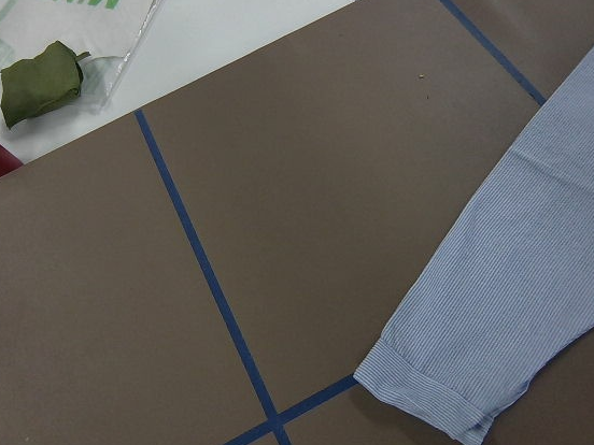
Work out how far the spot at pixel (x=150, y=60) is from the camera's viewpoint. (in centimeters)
Roughly 78.3 cm.
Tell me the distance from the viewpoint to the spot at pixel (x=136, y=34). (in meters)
I'd say 0.809 m.
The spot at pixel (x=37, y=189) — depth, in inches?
About 23.1 in.
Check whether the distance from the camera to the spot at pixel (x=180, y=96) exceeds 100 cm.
No.
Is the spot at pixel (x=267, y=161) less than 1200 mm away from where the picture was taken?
Yes.
